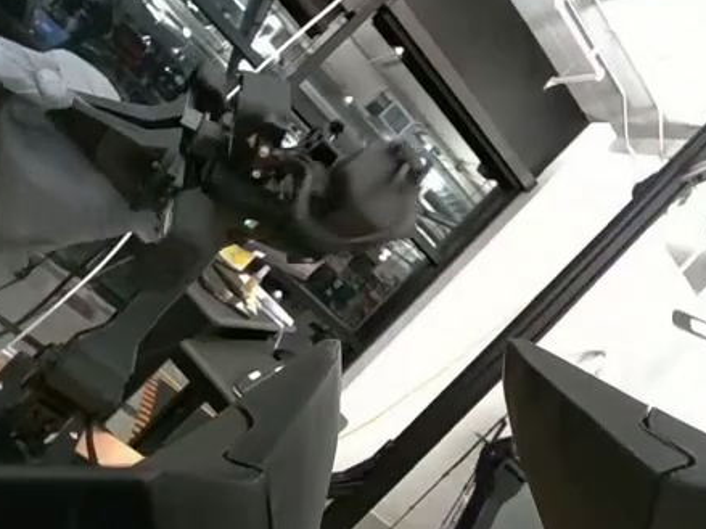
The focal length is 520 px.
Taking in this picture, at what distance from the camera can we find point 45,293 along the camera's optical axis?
2.676 meters

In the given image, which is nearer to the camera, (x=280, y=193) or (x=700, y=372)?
(x=280, y=193)

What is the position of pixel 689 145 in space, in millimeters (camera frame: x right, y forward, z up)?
(457, 690, 162)

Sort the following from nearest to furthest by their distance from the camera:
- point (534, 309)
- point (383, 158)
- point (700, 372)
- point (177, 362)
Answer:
point (383, 158) < point (534, 309) < point (177, 362) < point (700, 372)

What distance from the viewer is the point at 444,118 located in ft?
11.964

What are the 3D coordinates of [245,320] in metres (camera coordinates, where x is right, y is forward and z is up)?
(-0.268, 1.309, -0.140)

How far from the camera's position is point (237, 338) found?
1.355 metres

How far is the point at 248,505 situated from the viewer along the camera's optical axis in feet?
0.160

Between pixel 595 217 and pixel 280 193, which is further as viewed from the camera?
pixel 595 217

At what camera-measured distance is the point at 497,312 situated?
346.6 centimetres

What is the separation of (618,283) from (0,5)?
3.930 m

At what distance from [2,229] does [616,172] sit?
3.824 m

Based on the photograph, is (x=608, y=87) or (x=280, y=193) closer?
(x=280, y=193)

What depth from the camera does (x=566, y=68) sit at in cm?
336.7

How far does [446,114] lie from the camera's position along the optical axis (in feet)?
11.724

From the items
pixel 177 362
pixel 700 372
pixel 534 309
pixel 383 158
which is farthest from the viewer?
pixel 700 372

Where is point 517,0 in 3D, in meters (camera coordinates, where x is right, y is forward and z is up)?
(1.038, 3.243, 1.671)

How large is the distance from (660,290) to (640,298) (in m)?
0.132

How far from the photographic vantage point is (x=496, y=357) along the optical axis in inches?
26.80

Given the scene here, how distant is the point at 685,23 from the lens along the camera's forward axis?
256.1 cm

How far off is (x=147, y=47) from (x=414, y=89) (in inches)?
67.66

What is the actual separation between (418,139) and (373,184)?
345.4cm

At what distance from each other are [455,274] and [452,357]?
0.563 metres
